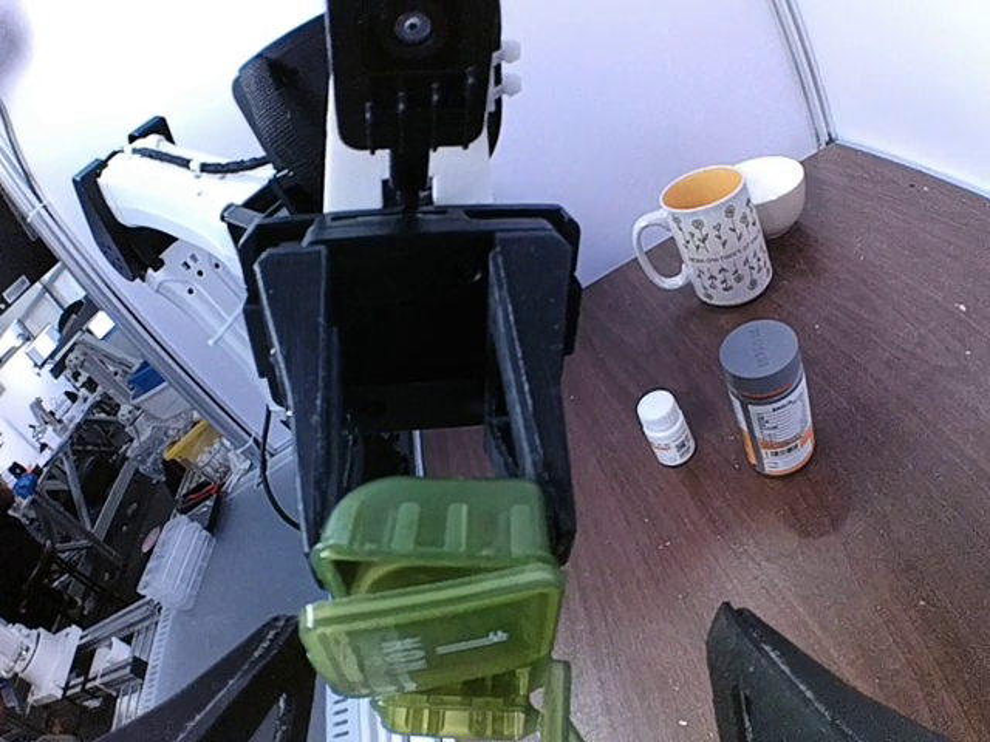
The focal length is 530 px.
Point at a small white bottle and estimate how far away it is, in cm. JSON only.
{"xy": [665, 425], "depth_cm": 37.5}
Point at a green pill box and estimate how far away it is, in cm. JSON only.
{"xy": [435, 594], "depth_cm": 7.3}
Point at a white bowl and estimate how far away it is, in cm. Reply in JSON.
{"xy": [772, 189], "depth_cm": 52.6}
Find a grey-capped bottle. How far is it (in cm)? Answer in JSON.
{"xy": [769, 394], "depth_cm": 28.9}
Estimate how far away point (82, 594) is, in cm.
204.4
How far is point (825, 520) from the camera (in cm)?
29.7
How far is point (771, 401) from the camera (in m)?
0.292
